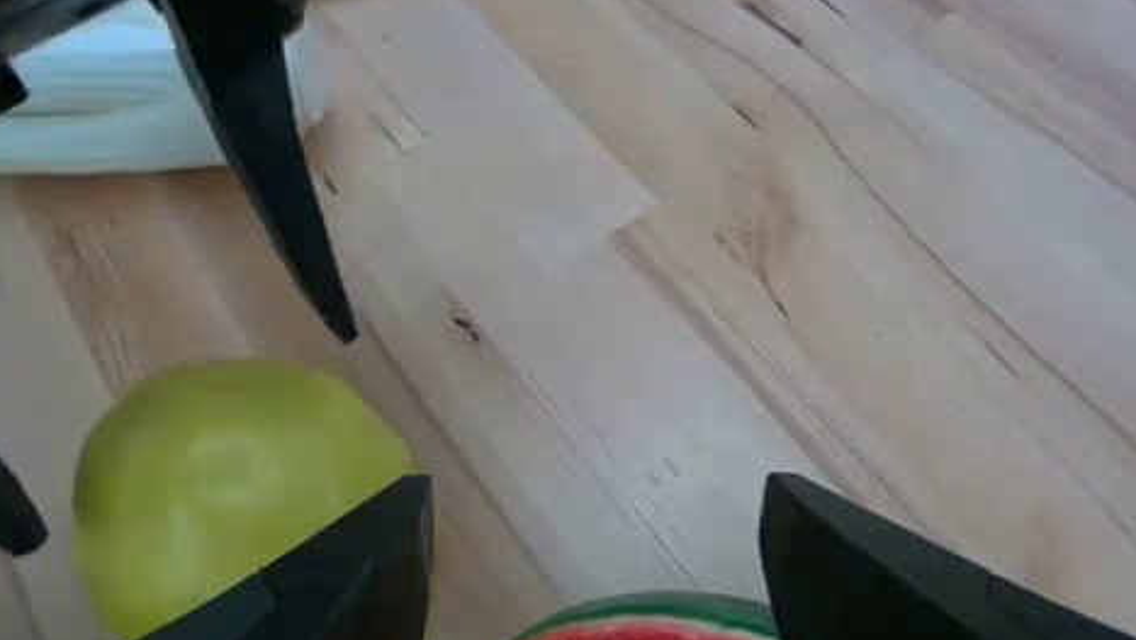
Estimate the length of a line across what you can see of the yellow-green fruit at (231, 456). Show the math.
Actual size: about 6.4 cm
Edge pixels: (76, 552), (346, 387)
Size in pixels = sqrt((346 - 76)^2 + (552 - 387)^2) = 316 px
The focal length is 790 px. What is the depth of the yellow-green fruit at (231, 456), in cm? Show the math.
Distance from the camera = focal length * actual size / size in pixels = 790 * 6.4 / 316 = 16.0 cm
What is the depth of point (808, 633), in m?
0.090
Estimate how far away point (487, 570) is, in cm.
21.2
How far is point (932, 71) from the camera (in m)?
0.266
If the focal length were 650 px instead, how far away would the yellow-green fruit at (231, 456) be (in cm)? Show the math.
Distance from the camera = focal length * actual size / size in pixels = 650 * 6.4 / 316 = 13.2 cm
